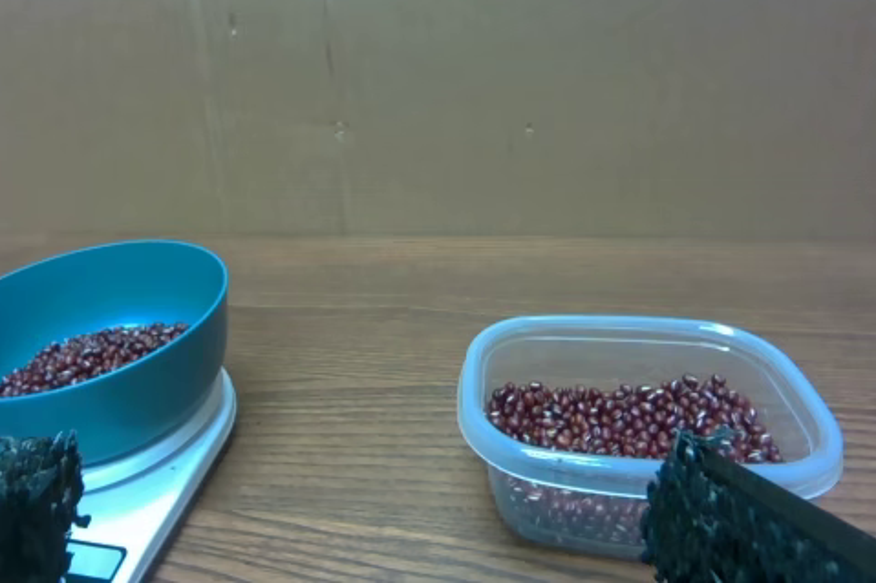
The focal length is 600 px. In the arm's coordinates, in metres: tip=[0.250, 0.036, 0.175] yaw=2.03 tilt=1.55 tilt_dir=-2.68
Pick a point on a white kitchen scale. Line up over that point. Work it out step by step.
White kitchen scale: pixel (141, 485)
Spot straight below the gripper: below the picture
Gap right in the picture ≈ -0.136 m
Gap up in the picture ≈ 0.158 m
Picture right, in the arm's axes = (cos(yaw), sin(yaw)) = (cos(2.03), sin(2.03)) = (-0.443, 0.896)
Picture up, in the arm's axes = (-sin(yaw), cos(yaw)) = (-0.896, -0.443)
Move = gap right × picture right + gap up × picture up = -0.136 × (-0.443, 0.896) + 0.158 × (-0.896, -0.443) = (-0.081, -0.192) m
Target = tip + move = (0.250, 0.036) + (-0.081, -0.192) = (0.169, -0.156) m
Length of the move = √((-0.081)² + (-0.192)²) = 0.208 m
Already lined up (within 0.02 m)? 0.208 ≥ 0.02, so no
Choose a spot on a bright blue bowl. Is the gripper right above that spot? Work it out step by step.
Bright blue bowl: pixel (141, 282)
Spot straight below the gripper: below the picture
Gap right in the picture ≈ -0.170 m
Gap up in the picture ≈ 0.286 m
Picture right, in the arm's axes = (cos(yaw), sin(yaw)) = (cos(2.03), sin(2.03)) = (-0.443, 0.896)
Picture up, in the arm's axes = (-sin(yaw), cos(yaw)) = (-0.896, -0.443)
Move = gap right × picture right + gap up × picture up = -0.170 × (-0.443, 0.896) + 0.286 × (-0.896, -0.443) = (-0.181, -0.279) m
Target = tip + move = (0.250, 0.036) + (-0.181, -0.279) = (0.069, -0.243) m
Length of the move = √((-0.181)² + (-0.279)²) = 0.333 m
Lined up (within 0.02 m)? 0.333 ≥ 0.02, so no
